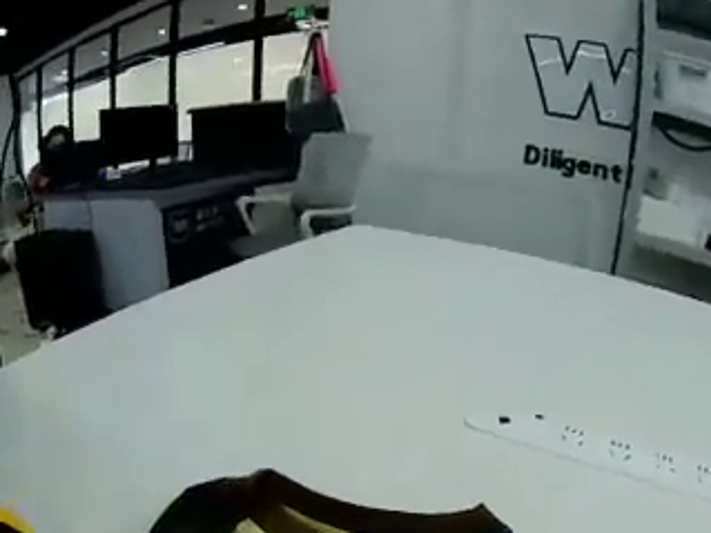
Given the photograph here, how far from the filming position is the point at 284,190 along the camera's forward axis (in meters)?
2.354

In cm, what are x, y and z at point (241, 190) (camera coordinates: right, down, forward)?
(-55.9, -39.3, 229.7)

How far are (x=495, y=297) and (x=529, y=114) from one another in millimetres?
2010

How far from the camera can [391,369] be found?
43.0 centimetres

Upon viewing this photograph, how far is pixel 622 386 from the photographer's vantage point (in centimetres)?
41.1

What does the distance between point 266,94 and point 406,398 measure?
11.573 ft

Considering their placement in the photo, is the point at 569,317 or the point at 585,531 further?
the point at 569,317

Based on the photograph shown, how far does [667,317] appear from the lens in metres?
0.621

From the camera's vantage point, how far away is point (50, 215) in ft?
7.480

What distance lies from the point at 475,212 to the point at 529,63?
1682 millimetres

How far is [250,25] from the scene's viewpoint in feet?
11.208

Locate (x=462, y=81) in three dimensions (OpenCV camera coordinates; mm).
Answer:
(558, -1007, 2340)

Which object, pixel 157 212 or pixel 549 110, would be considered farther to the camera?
pixel 549 110

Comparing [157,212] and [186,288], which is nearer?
[186,288]

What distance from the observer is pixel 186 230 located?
2049mm

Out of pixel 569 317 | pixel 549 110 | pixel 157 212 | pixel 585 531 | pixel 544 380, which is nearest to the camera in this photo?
pixel 585 531

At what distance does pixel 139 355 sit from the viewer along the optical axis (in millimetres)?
439

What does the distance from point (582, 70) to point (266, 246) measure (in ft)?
6.011

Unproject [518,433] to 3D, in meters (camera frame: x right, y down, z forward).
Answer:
(0.129, 0.126, 0.336)

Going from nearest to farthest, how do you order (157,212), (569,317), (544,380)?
(544,380), (569,317), (157,212)

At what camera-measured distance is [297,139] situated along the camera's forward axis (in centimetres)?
246.7

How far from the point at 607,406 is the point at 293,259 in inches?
21.30

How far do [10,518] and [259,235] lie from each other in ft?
6.939
